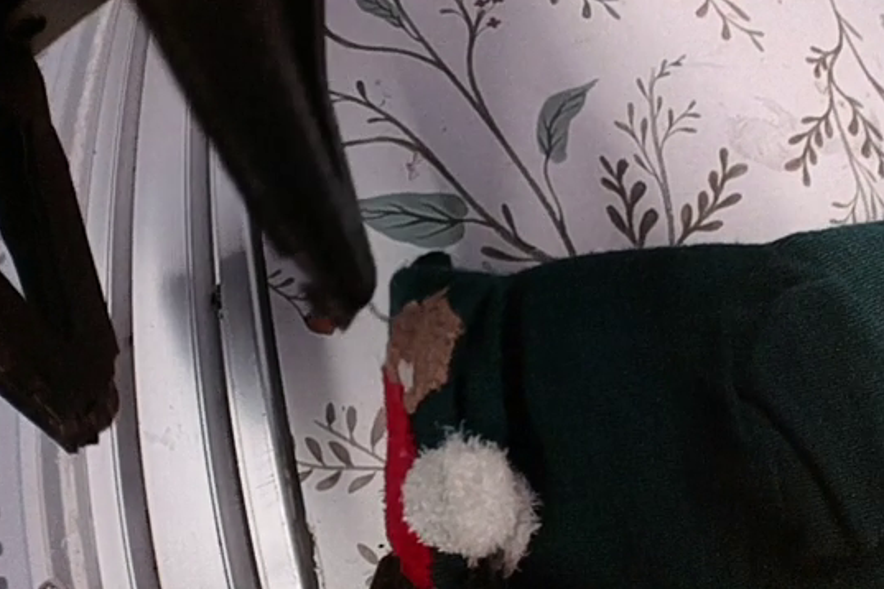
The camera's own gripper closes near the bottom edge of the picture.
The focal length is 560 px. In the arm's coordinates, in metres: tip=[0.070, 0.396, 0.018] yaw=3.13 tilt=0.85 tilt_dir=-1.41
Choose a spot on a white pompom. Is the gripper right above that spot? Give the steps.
White pompom: at (468, 499)
Going straight down, the gripper lands at: (436, 575)
Gap right in the image ≈ 0.010 m
Gap up in the image ≈ 0.014 m
Image right, in the arm's axes = (cos(yaw), sin(yaw)) = (cos(3.13), sin(3.13)) = (-1.000, 0.012)
Image up, in the arm's axes = (-sin(yaw), cos(yaw)) = (-0.012, -1.000)
Move = gap right × image right + gap up × image up = 0.010 × (-1.000, 0.012) + 0.014 × (-0.012, -1.000) = (-0.010, -0.014) m
Target = tip + move = (0.070, 0.396) + (-0.010, -0.014) = (0.060, 0.382) m
Distance to move = √((-0.010)² + (-0.014)²) = 0.017 m
Lined up (within 0.02 m)? 0.017 < 0.02, so yes
